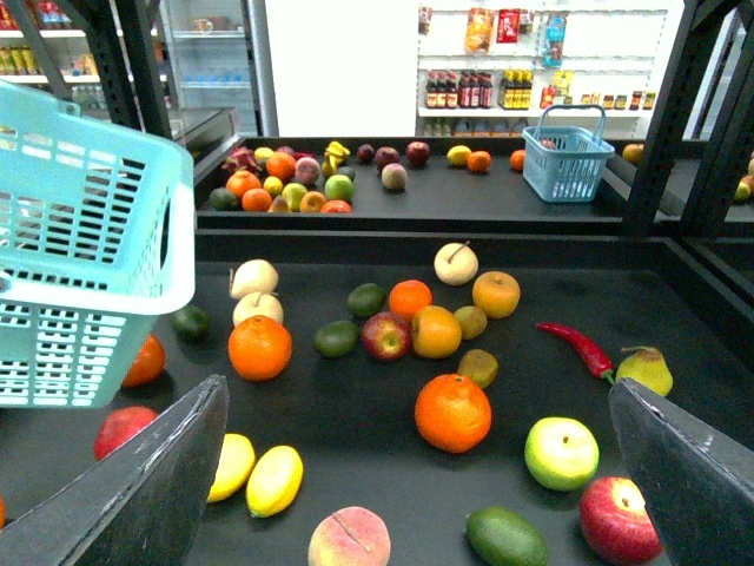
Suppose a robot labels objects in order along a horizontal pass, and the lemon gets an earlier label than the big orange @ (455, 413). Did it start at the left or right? left
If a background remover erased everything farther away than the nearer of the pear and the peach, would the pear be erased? yes
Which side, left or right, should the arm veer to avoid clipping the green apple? left
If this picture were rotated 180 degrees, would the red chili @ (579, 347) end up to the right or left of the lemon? left
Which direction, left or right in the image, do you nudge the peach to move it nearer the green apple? right
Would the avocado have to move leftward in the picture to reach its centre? yes
